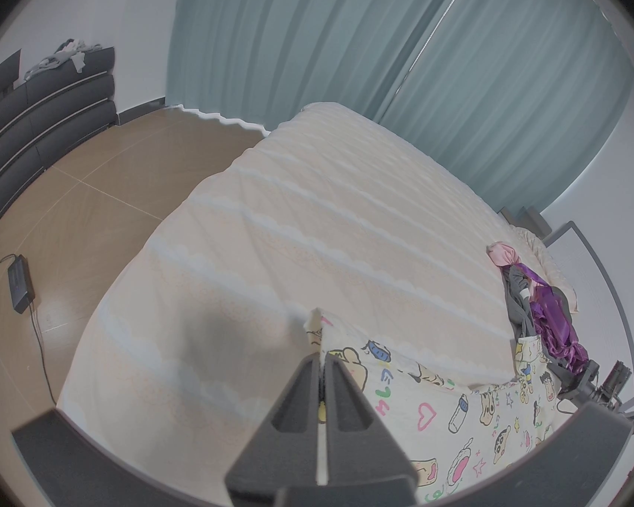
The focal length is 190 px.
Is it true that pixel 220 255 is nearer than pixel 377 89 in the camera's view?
Yes

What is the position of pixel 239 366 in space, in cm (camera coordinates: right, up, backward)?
(-5.1, -7.4, -11.1)

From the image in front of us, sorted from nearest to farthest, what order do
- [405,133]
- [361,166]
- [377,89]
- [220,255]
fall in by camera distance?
[220,255] < [361,166] < [377,89] < [405,133]

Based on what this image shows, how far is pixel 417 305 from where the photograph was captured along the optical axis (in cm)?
20.1

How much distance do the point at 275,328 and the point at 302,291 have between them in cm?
3.9

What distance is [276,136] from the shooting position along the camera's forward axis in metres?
0.345

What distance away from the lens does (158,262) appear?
13.1cm

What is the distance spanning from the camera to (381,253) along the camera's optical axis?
231 millimetres

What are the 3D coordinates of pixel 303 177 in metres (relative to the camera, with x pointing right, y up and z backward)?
(-0.020, 0.111, -0.270)

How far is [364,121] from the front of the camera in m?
0.723

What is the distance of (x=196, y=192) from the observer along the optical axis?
0.202 meters

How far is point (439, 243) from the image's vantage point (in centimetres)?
31.3

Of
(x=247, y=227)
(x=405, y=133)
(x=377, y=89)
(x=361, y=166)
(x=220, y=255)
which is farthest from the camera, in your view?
(x=405, y=133)

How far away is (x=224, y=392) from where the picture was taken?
0.320 feet

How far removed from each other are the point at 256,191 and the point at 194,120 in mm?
1503

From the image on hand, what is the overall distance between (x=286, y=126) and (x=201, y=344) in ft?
1.542

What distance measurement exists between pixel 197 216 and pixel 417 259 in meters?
0.277

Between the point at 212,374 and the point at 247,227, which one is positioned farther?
the point at 247,227

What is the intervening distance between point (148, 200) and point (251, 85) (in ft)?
3.395

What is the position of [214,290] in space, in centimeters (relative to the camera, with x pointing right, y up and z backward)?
(-7.8, -2.8, -13.5)

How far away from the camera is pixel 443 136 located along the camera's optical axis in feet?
3.318

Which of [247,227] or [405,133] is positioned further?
[405,133]

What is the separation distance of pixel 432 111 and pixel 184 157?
4.782 feet
